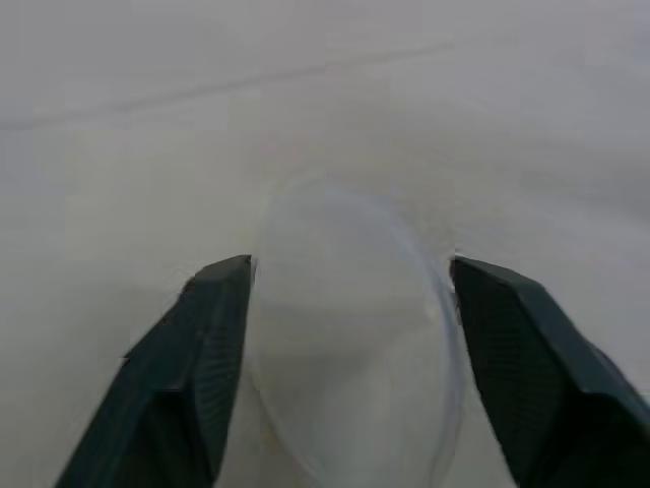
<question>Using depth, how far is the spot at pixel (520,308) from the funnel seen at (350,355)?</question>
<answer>Looks like 2.0 inches.</answer>
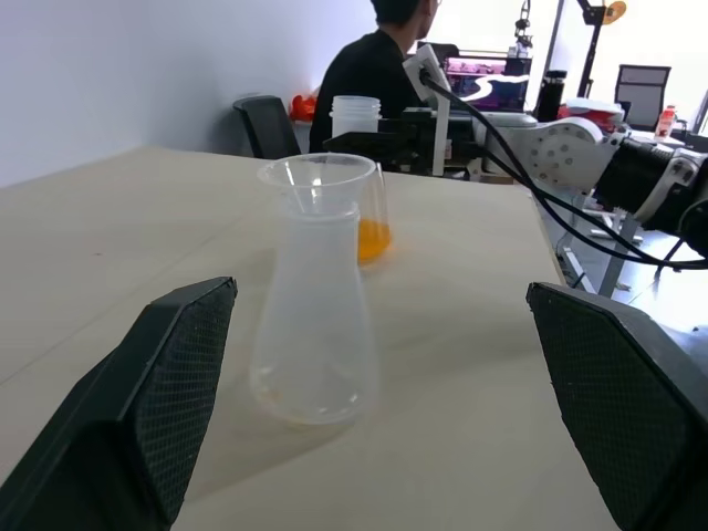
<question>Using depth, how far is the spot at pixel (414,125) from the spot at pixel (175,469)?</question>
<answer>Looks like 13.3 inches.</answer>
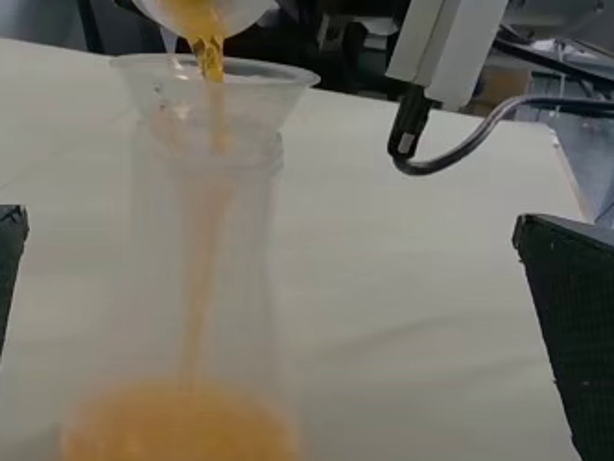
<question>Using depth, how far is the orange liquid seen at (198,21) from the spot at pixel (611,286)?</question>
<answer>Looks like 6.4 inches.</answer>
